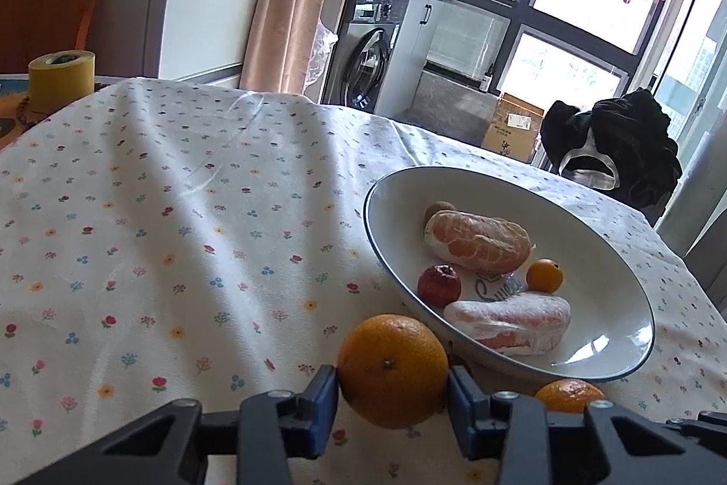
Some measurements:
> If a person described the pale peeled segment at <482, 244> as being to the left of the yellow tape roll at <59, 78> here, did they make an error?
yes
> If a cloth were dragged sideways across the view toward the left, which would be the final one it met, the pale peeled segment at <482, 244> or the yellow tape roll at <59, 78>?
the yellow tape roll
> Sorting detections by x descending, would the white bowl at <606, 342> come before or after an object sitting exactly at the image centre?
before
> Measuring distance in pixels from the image's bottom edge, which of the pale peeled segment at <482, 244> or the yellow tape roll at <59, 78> is farther?
the yellow tape roll
